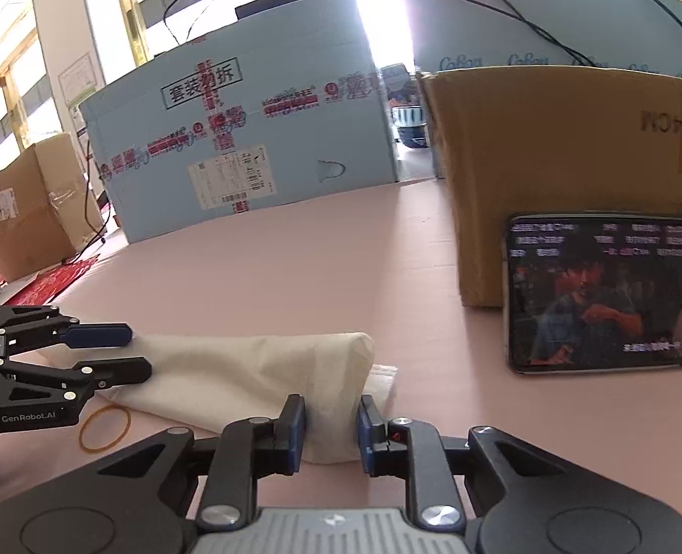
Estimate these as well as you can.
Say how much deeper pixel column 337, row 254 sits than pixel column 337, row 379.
The additional distance from the camera to pixel column 337, row 254, beyond pixel column 337, row 379, is 209 mm.
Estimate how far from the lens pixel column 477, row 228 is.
The camera sees pixel column 477, row 228 at a depth of 184 mm.
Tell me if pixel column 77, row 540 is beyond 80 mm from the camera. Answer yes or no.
no
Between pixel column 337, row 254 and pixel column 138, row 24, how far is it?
The distance of pixel column 138, row 24 from pixel column 337, row 254 is about 2598 mm.
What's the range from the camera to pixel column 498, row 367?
The picture puts pixel column 498, row 367 at a depth of 177 mm.
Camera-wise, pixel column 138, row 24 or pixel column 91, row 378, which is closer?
Comparing pixel column 138, row 24 and pixel column 91, row 378, the smaller distance from the camera belongs to pixel column 91, row 378.
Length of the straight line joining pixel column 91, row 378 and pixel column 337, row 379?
A straight line from pixel column 91, row 378 to pixel column 337, row 379 would be 160 mm long.
